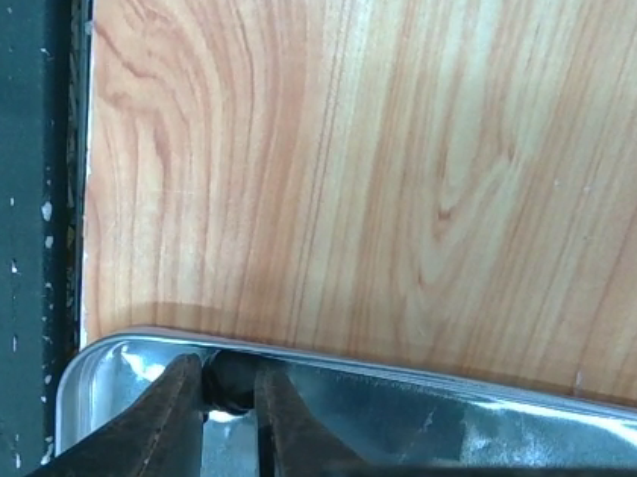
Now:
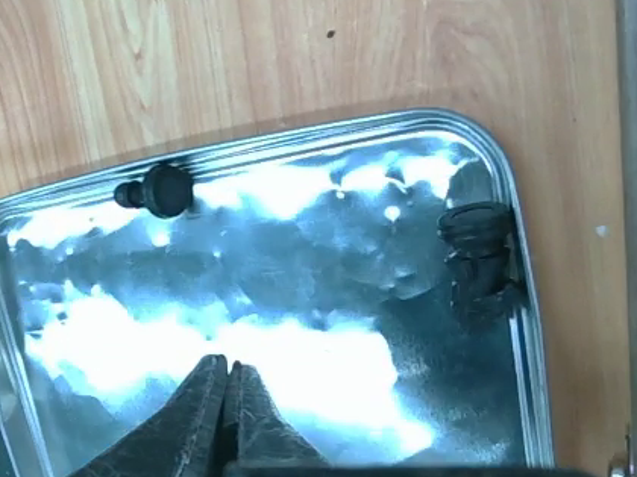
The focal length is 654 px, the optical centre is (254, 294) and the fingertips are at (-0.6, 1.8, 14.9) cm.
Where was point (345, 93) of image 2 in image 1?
out of view
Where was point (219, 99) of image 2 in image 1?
[542, 317]
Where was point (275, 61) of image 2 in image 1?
out of view
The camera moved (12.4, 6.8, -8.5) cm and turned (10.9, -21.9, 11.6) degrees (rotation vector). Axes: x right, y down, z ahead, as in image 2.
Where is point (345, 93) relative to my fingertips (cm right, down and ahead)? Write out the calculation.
Match in image 1: out of view, so can't triangulate
Depth by eye ≈ 17.4 cm
Right of the camera = (x - centre x) × depth / focal length = (345 - 254) × 17.4 / 654 = 2.4 cm
Down from the camera = (y - centre y) × depth / focal length = (93 - 294) × 17.4 / 654 = -5.3 cm
Offset = (right, down, depth) - fingertips = (2.4, -5.3, 17.4) - (-0.6, 1.8, 14.9) = (3.0, -7.1, 2.5) cm
Between the fingers? no
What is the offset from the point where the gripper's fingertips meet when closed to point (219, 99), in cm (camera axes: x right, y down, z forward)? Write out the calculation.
Match in image 1: (542, 317)
Lens distortion: small
Without the rotation = (542, 317) rotated by (-10.9, 21.9, -11.6) degrees = (946, 362)
Disparity in x = 946 - 219 = 727 px
Pixels from centre = 946 - 254 = 692 px
Depth = (focal length × move right - pixels from centre × move ahead) / disparity = (654 × 12.4 - 692 × (-8.5)) / 727 = (8109.6 - (-5882)) / 727 = 13991.6 / 727 = 19.2 cm
Right of the camera = (x - centre x) × depth / focal length = (219 - 254) × 19.2 / 654 = -1.0 cm
Down from the camera = (y - centre y) × depth / focal length = (99 - 294) × 19.2 / 654 = -5.7 cm
Offset = (right, down, depth) - fingertips = (-1.0, -5.7, 19.2) - (-0.6, 1.8, 14.9) = (-0.4, -7.5, 4.3) cm
Between the fingers? no
